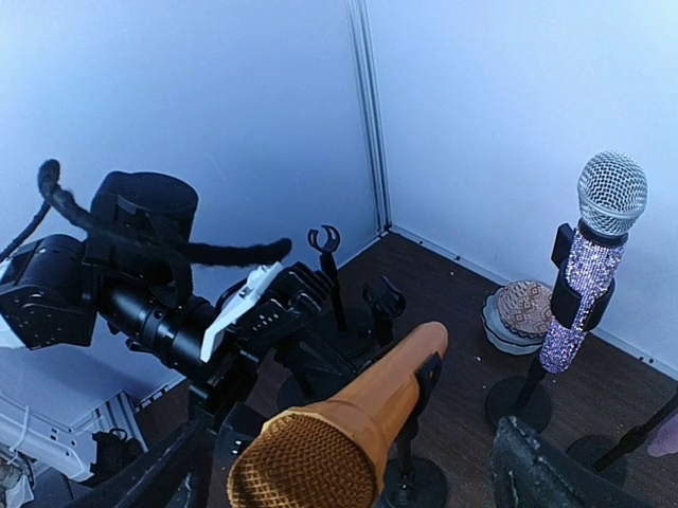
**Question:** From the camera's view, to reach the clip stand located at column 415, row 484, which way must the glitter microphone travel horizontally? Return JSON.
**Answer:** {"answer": "left"}

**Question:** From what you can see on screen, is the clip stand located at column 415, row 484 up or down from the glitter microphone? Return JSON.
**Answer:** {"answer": "down"}

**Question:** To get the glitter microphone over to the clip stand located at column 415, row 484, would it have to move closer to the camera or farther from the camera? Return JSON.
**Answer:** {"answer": "farther"}

